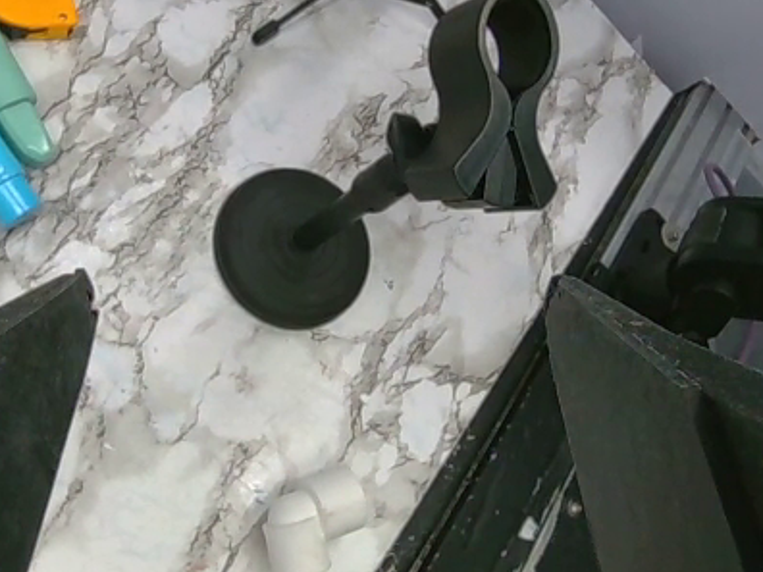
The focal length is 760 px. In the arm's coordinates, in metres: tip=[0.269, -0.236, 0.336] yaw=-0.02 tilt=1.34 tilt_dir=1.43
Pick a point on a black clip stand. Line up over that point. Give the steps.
Black clip stand: pixel (291, 245)
Where the gripper would land: (73, 459)
Error right in the picture ≈ 0.115 m
Error up in the picture ≈ 0.137 m
Picture right, in the arm's axes = (cos(yaw), sin(yaw)) = (cos(-0.02), sin(-0.02)) = (1.000, -0.020)
Picture up, in the arm's axes = (-sin(yaw), cos(yaw)) = (0.020, 1.000)
Move = error right * picture right + error up * picture up = 0.115 * (1.000, -0.020) + 0.137 * (0.020, 1.000) = (0.118, 0.135) m
New position = tip + move = (0.269, -0.236) + (0.118, 0.135) = (0.387, -0.101) m
Length of the move = sqrt(0.118^2 + 0.135^2) = 0.179 m
Lined up already (within 0.02 m)? 0.179 >= 0.02, so no
